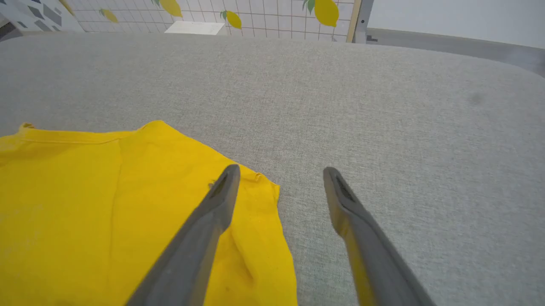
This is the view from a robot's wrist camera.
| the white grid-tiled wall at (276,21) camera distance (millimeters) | 729 |
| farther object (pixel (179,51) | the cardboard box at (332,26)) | cardboard box not visible |
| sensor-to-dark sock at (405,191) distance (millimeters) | not in view |
